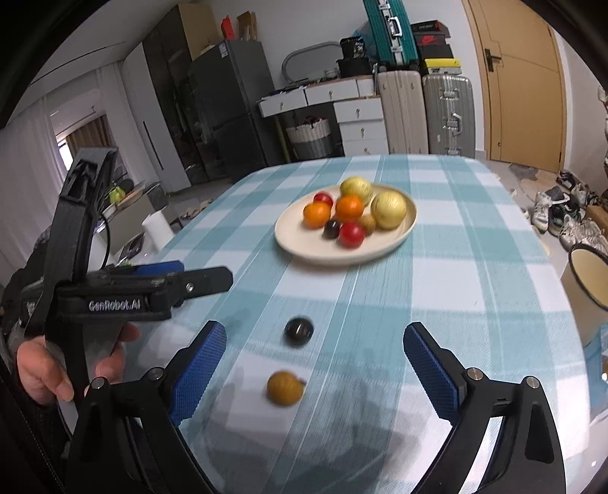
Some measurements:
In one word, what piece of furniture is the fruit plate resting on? Table
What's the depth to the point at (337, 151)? 1917 millimetres.
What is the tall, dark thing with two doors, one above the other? A refrigerator
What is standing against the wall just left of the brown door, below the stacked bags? Suitcases
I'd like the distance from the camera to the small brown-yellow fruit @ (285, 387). 167 millimetres.
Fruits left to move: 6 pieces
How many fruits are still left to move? There are 6 pieces of fruit left to move.
